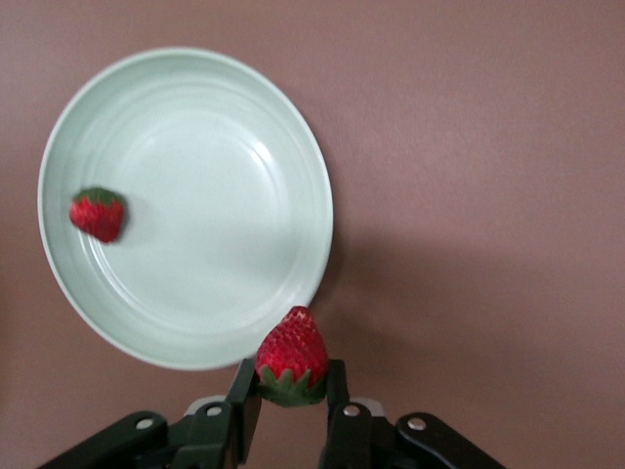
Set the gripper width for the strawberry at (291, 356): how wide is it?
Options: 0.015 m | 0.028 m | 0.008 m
0.028 m

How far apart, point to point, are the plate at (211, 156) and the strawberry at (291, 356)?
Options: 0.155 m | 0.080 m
0.155 m

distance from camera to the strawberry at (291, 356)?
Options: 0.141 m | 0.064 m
0.141 m

